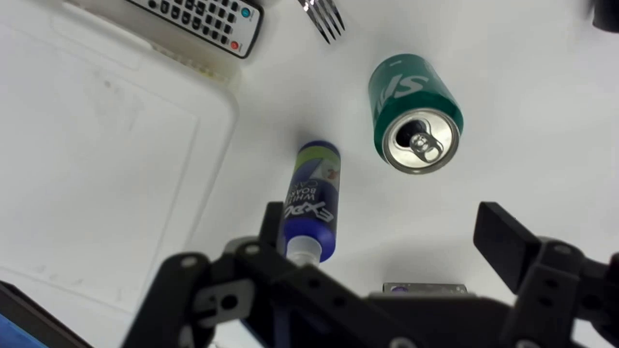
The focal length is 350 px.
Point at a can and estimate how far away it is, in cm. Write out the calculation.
Pixel: (418, 119)
Edge pixels: (373, 118), (459, 108)
Size in the image = sqrt((459 - 373)^2 + (118 - 108)^2) = 87 px
Physical size ≈ 5.9 cm
Depth = focal length * physical size / size in the image = 350 * 5.9 / 87 = 23.7 cm
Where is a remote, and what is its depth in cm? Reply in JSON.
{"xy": [222, 21], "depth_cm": 31.4}
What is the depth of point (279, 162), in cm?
40.8
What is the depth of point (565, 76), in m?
0.327
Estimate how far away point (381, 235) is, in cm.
45.7
